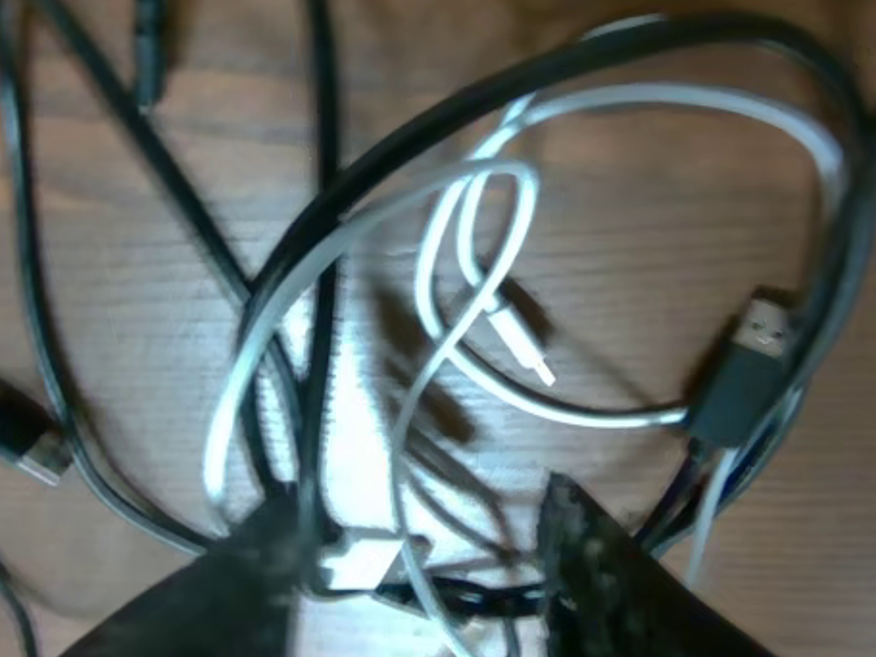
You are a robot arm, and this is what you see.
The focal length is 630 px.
So if I just push forward from here, do I pass within 5 cm of the small plug at pixel [517, 337]? Return JSON.

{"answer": true}

Tell me how much farther the gripper must advance to line up with the small plug at pixel [517, 337]. [cm] Return JSON.

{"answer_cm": 7.7}

Distance the end effector must still advance to come level with the black plug at pixel [10, 425]? [cm] Return JSON.

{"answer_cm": 8.3}

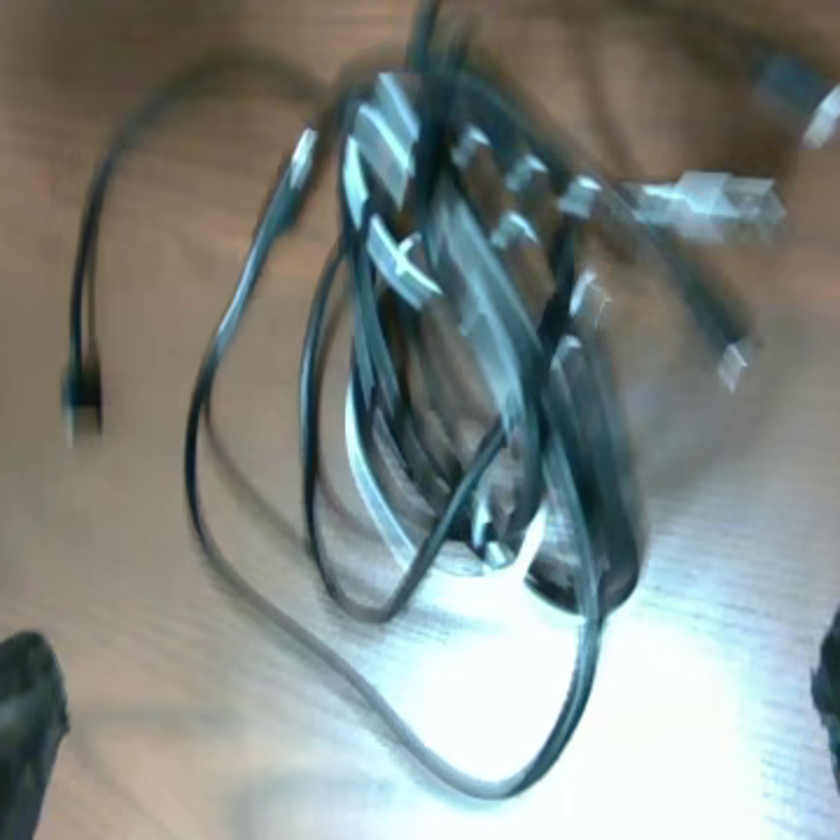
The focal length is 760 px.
Tell me how much farther the gripper must advance to line up with the black plug at pixel [85, 374]. [cm] Return JSON.

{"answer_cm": 22.9}

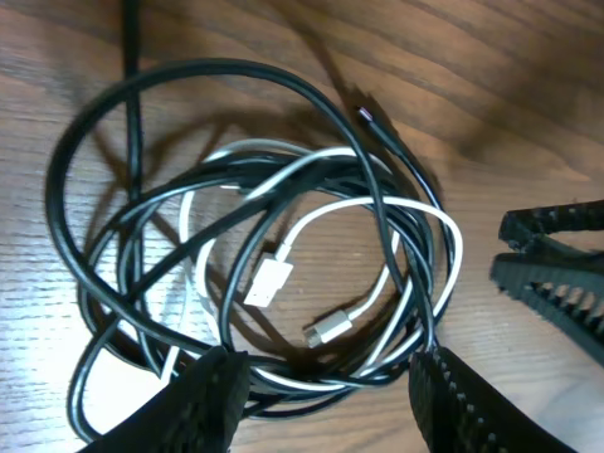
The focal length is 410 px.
Tell me how much farther the gripper must advance to line up with the small white plug at pixel [272, 272]. [cm] Return JSON.

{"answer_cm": 8.7}

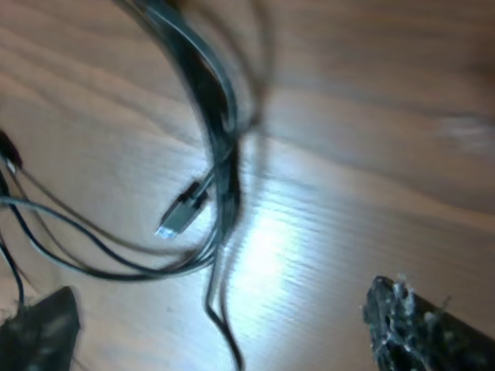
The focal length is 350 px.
Tell me how much farther the gripper must advance to line up with the small plug at pixel [186, 208]. [cm] Return JSON.

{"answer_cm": 11.5}

